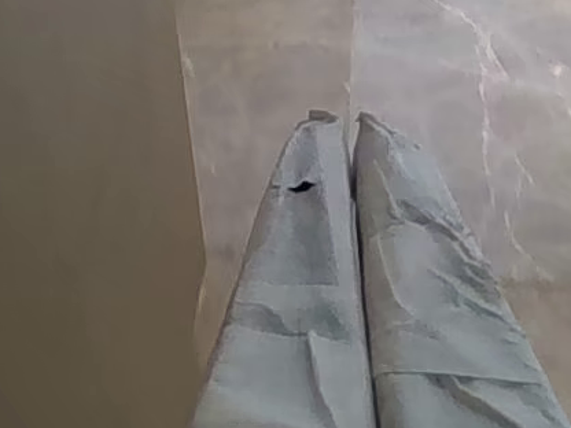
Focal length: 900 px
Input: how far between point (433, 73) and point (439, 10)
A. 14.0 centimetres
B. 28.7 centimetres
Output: A. 14.0 centimetres
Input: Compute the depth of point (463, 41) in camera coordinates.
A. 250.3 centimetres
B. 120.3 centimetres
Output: B. 120.3 centimetres
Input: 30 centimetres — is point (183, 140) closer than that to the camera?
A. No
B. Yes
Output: A. No
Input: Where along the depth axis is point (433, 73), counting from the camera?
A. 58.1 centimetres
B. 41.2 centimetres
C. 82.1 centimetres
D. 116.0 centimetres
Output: D. 116.0 centimetres
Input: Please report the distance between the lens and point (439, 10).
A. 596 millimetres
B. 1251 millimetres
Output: B. 1251 millimetres
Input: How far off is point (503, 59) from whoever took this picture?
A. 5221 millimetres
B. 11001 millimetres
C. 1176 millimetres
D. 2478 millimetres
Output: C. 1176 millimetres
